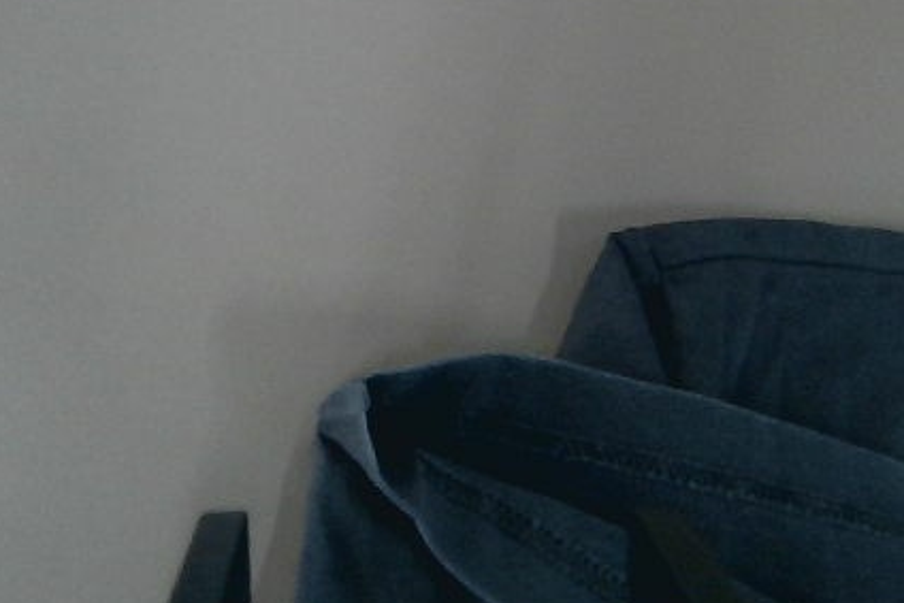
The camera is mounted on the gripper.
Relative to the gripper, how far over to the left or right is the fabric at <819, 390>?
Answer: right: 0.110 m
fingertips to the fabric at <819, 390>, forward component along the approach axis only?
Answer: 0.106 m
